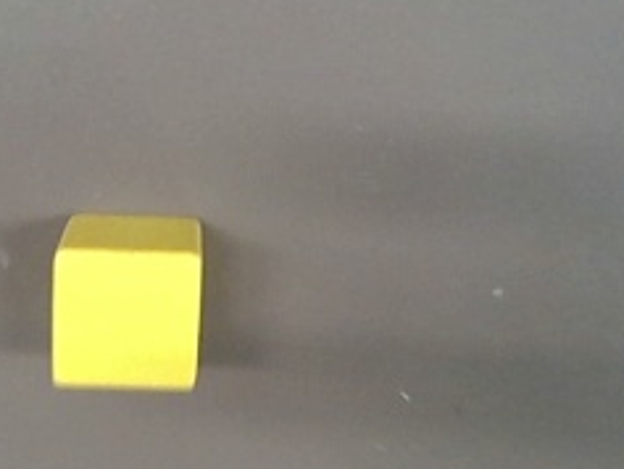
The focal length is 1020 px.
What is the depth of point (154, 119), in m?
0.376
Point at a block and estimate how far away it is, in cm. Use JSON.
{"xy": [125, 270], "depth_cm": 34.0}
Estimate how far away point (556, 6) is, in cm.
36.8
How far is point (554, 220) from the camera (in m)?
0.390
